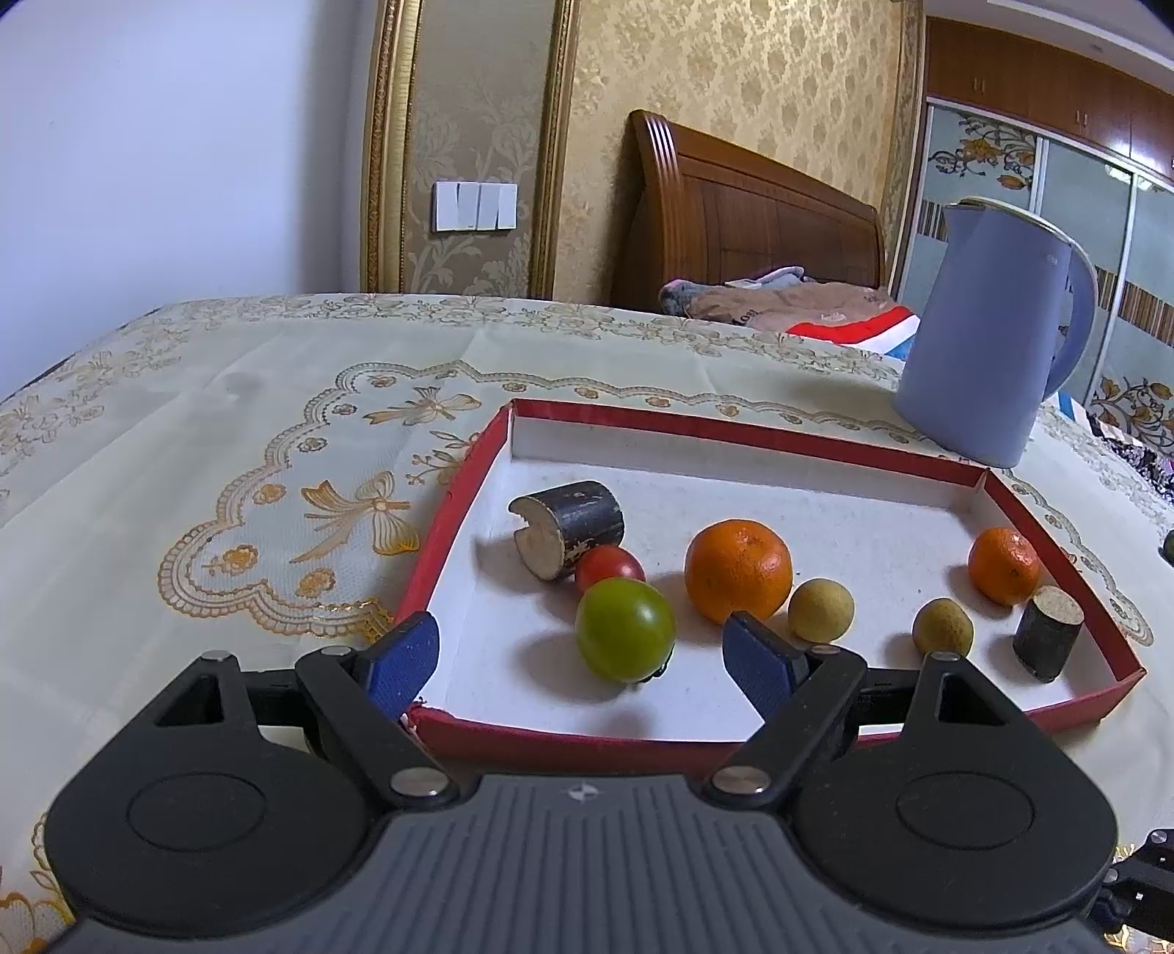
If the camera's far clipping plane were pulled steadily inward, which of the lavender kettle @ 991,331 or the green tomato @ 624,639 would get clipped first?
The lavender kettle.

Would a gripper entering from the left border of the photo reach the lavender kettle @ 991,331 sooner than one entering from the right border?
No.

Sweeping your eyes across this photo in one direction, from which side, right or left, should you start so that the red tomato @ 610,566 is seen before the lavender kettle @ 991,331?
Left.

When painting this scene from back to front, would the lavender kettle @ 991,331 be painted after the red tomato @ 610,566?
No.

